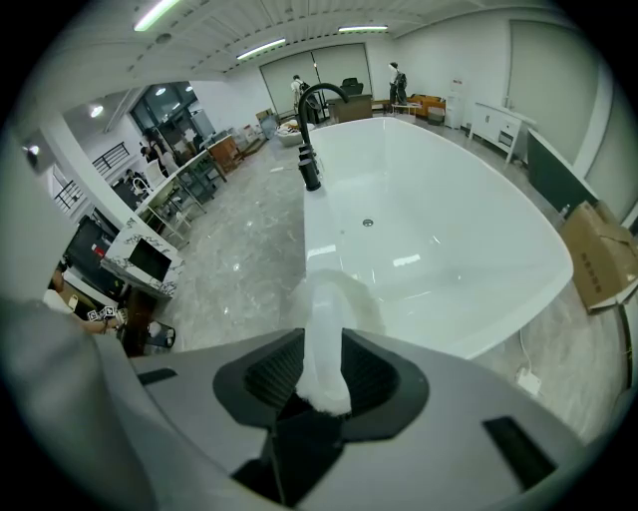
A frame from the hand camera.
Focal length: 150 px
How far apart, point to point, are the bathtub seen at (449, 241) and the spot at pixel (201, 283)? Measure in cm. ~184.5 centimeters
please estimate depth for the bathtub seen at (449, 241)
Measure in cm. 62.2 centimeters.
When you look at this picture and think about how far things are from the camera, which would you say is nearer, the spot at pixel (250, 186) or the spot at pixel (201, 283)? The spot at pixel (201, 283) is closer to the camera.
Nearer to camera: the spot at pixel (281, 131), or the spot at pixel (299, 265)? That would be the spot at pixel (299, 265).
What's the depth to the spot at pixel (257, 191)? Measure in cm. Approximately 184.8 centimeters.
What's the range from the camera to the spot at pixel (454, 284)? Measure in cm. Maybe 53.6 centimeters.
